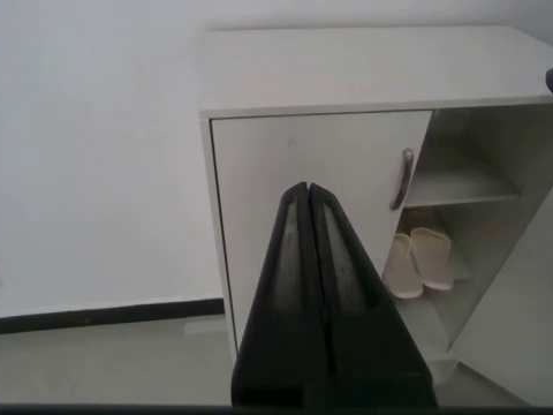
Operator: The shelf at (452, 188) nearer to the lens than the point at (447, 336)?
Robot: Yep
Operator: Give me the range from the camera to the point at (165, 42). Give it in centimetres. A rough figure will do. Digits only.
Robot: 60
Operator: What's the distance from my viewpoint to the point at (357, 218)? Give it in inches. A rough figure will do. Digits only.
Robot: 20
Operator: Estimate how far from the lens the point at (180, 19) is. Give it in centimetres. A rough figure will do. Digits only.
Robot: 59
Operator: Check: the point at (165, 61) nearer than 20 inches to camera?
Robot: Nope
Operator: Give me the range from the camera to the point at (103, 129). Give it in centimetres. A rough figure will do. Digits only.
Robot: 68
